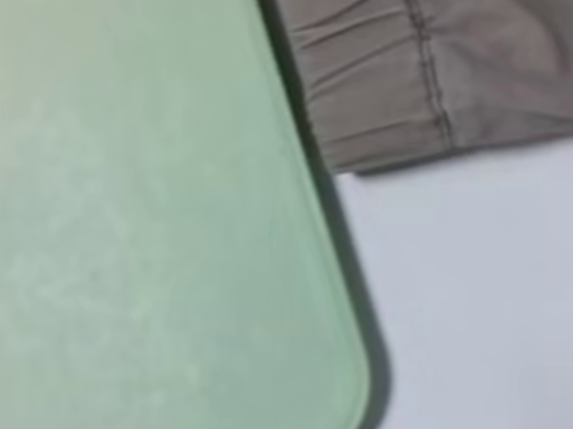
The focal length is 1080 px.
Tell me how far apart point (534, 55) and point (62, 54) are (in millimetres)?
168

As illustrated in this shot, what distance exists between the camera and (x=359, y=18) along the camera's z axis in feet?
1.168

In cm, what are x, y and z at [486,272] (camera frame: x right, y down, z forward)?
(6.9, 2.0, 37.1)

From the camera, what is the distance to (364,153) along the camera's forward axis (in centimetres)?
36.0

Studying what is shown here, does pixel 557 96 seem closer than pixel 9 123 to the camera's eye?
Yes

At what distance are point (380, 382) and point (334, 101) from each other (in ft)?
0.323

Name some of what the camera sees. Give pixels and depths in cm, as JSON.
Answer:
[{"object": "gathered waistband", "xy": [361, 43], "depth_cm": 35.6}]

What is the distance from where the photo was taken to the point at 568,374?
36.4 cm

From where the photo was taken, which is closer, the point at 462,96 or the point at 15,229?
the point at 462,96

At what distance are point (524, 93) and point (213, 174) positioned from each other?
0.112 metres

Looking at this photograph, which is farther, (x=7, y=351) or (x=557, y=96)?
(x=7, y=351)

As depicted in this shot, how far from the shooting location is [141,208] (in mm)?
389

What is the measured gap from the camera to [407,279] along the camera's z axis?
1.231 feet

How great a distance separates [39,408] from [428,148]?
167 mm

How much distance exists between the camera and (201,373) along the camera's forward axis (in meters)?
0.381

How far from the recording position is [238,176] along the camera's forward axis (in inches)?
15.11

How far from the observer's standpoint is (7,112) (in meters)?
0.399

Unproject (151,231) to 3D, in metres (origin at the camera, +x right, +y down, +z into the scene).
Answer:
(-0.048, 0.006, 0.387)
